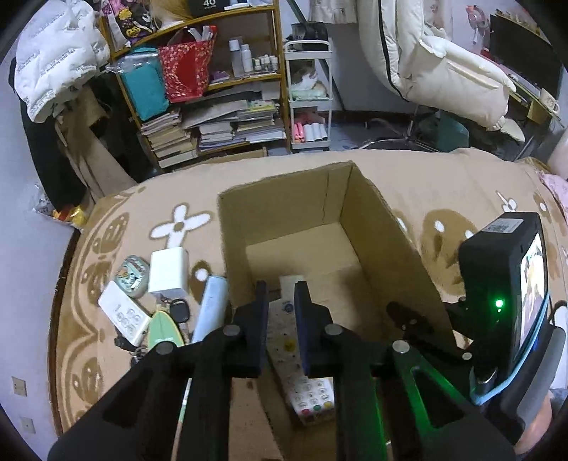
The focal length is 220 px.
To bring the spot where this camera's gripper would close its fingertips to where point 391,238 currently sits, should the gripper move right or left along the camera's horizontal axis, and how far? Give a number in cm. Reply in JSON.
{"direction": "right", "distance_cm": 10.4}

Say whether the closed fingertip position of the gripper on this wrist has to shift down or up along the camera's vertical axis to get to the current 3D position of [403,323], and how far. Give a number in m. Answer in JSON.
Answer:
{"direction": "down", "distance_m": 0.046}

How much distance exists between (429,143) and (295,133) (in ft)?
2.76

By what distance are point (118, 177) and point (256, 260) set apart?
0.96 m

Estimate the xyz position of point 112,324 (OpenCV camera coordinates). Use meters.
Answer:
(-0.256, 0.141, 0.237)

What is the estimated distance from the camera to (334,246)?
285mm

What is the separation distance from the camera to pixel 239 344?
72mm

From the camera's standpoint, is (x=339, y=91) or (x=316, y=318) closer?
(x=316, y=318)

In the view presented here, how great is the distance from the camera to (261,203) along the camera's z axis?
0.754 ft

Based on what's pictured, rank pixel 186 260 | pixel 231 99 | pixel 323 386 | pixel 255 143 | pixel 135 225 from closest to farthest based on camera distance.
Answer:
1. pixel 323 386
2. pixel 186 260
3. pixel 135 225
4. pixel 231 99
5. pixel 255 143

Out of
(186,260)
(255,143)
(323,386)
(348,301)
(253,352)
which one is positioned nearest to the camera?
(253,352)

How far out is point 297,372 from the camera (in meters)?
0.17

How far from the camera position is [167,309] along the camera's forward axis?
0.25m

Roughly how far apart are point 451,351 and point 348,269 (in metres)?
0.17

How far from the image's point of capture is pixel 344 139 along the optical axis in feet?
3.73

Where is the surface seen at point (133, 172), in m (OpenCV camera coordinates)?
(-0.770, -0.309, 0.926)

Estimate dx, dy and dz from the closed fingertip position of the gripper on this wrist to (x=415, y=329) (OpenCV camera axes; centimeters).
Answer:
(11.1, 4.6, 1.2)

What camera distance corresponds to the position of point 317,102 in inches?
32.94

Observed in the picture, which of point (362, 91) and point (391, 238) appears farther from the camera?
point (362, 91)

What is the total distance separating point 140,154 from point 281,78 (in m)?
0.79

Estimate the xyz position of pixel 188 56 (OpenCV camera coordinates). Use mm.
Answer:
(-333, -629, 546)

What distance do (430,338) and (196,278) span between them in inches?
10.77

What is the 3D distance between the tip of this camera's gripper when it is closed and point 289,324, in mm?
76

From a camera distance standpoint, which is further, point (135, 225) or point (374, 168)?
point (374, 168)

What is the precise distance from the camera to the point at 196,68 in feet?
1.97

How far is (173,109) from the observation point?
0.77 m

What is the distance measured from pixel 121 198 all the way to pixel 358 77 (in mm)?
1303
